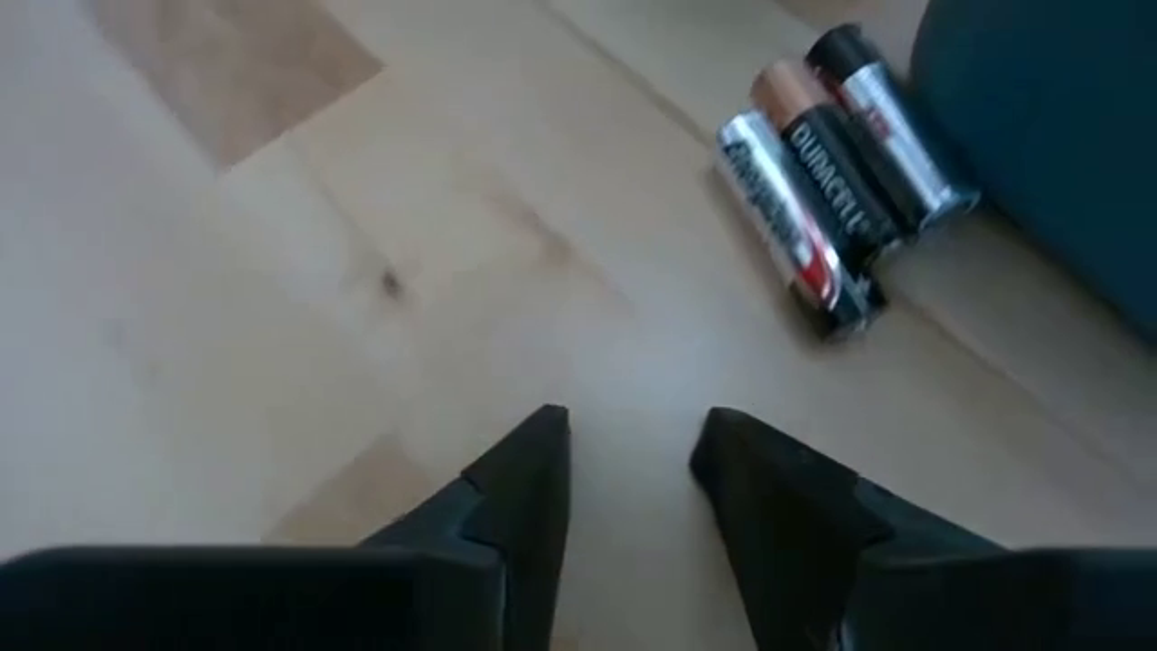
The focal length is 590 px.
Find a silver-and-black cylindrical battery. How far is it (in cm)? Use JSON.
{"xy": [922, 178], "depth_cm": 10.7}
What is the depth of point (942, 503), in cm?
10.4
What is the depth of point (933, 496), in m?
0.10
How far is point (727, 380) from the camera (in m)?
0.11
